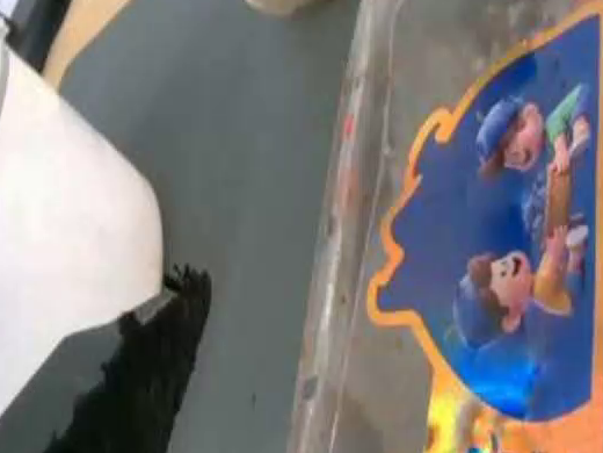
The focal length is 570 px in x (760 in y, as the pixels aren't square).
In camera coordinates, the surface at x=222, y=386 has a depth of 22 cm.
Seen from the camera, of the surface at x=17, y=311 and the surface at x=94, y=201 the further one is the surface at x=94, y=201.
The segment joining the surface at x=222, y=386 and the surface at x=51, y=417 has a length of 14 cm.
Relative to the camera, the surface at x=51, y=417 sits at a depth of 8 cm.
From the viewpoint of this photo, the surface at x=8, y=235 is 23 cm away.
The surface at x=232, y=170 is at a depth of 26 cm.
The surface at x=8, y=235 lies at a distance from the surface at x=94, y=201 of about 4 cm.
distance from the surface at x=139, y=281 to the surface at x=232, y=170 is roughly 6 cm
